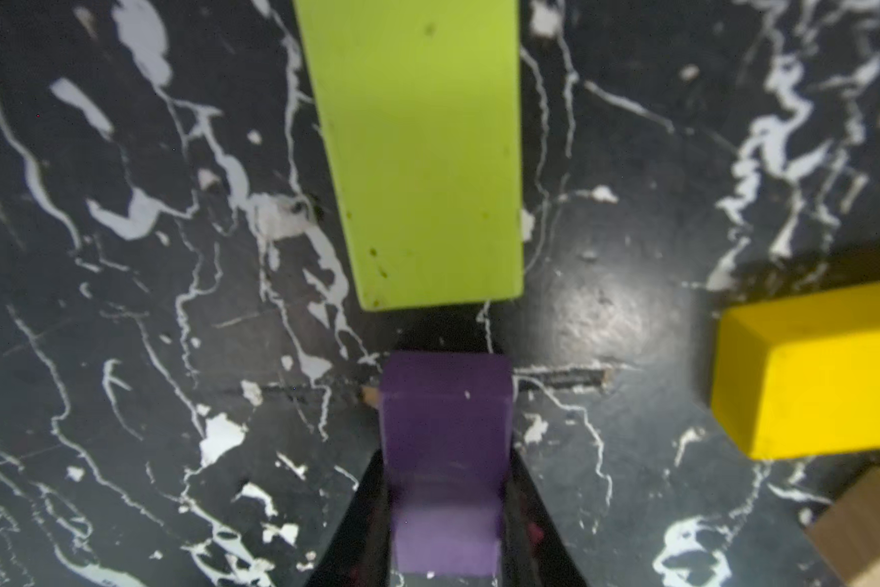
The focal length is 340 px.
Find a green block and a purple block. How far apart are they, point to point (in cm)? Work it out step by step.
Green block: pixel (411, 48), depth ≈ 4.6 cm
Purple block: pixel (445, 393), depth ≈ 7.3 cm
Difference in the image plane ≈ 5.3 cm
Depth difference = 7.3 - 4.6 = 2.7 cm
Distance = sqrt(difference in the image plane^2 + depth difference^2) = sqrt(5.3^2 + 2.7^2) = 5.9 cm
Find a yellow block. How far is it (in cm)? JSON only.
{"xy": [832, 376], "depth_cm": 6.5}
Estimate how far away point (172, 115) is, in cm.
6.6
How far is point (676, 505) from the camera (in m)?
0.10
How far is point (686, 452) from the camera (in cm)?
9.3
